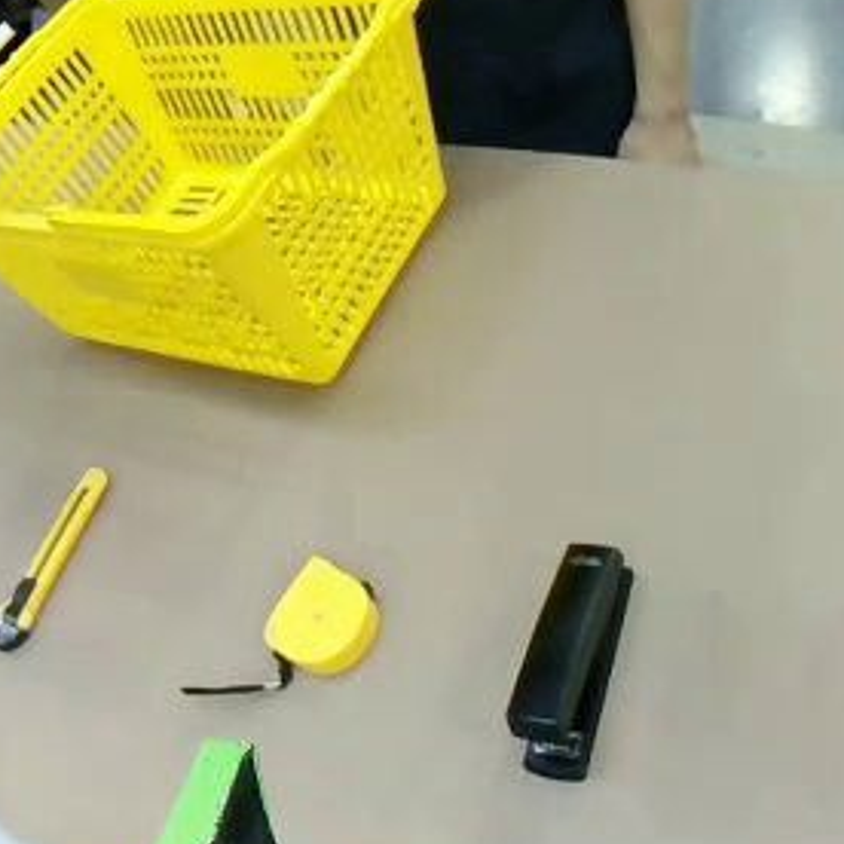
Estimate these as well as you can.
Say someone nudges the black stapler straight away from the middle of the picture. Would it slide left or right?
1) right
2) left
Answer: 1)
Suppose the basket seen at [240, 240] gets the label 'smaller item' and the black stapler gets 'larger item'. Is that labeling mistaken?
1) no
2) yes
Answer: 2)
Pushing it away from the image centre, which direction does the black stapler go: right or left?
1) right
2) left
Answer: 1)
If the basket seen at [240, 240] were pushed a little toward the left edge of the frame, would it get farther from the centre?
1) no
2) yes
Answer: 2)
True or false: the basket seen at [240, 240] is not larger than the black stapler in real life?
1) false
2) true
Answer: 1)
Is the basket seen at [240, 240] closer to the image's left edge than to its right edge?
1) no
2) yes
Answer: 2)
